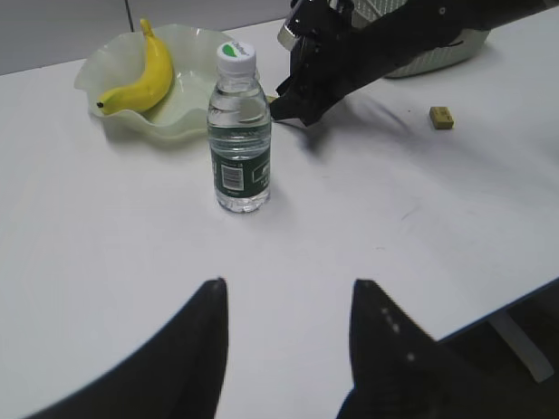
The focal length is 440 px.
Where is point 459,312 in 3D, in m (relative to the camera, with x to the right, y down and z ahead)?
(0.157, 0.090, 0.395)

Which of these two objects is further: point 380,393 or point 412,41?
point 412,41

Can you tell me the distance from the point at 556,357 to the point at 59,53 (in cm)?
120.4

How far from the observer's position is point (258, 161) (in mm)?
415

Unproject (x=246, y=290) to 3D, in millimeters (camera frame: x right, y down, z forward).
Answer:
(-29, 72, 404)

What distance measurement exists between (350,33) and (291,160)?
15.1cm

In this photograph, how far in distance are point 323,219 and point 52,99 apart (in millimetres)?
396

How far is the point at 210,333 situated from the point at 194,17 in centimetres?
67.9

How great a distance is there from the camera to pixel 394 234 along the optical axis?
0.45 metres

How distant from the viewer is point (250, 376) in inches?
13.94

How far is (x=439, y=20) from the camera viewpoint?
37.9 cm

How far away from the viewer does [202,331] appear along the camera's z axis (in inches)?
3.58

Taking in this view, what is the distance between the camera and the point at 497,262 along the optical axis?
43.1 centimetres

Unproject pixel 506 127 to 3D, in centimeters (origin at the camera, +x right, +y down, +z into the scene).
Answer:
(28.8, -10.5, 56.6)

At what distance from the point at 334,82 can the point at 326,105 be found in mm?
33

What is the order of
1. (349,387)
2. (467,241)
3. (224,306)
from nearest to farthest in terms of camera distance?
(224,306)
(349,387)
(467,241)

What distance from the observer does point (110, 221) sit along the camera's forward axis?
451 millimetres

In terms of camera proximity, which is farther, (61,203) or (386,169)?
(386,169)

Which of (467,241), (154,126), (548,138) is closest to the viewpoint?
(467,241)

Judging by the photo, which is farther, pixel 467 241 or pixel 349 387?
pixel 467 241

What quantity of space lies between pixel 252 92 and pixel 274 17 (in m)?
0.44

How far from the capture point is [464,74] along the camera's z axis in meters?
0.65

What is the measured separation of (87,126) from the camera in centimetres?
54.8
